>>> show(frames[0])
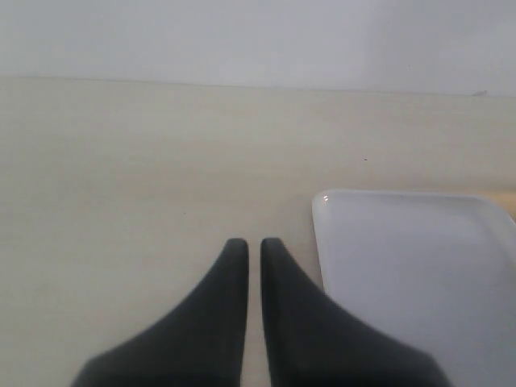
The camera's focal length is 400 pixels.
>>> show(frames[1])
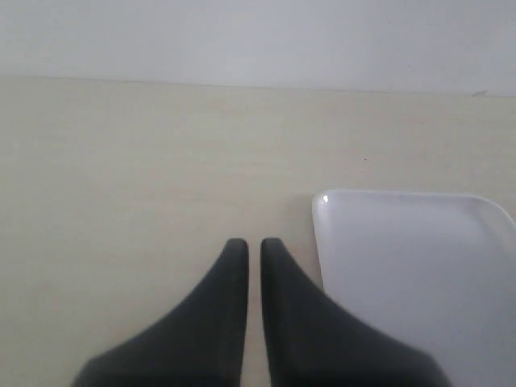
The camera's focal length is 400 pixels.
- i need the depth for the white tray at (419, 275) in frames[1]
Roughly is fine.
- around 347 millimetres
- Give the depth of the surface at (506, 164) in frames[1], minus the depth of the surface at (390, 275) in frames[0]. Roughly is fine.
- 119 millimetres
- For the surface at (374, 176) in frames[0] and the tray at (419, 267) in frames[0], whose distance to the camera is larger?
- the surface at (374, 176) in frames[0]
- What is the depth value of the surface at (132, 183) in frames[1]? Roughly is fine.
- around 431 millimetres
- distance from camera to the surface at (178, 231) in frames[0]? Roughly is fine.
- around 377 millimetres
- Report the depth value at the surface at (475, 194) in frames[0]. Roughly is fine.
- around 417 millimetres
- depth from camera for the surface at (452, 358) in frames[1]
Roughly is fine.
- around 292 millimetres
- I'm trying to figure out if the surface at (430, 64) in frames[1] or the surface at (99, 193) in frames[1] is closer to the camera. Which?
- the surface at (99, 193) in frames[1]
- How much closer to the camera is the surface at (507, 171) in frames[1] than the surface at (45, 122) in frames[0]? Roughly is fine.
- 70 millimetres
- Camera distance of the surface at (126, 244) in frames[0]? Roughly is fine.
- around 363 millimetres
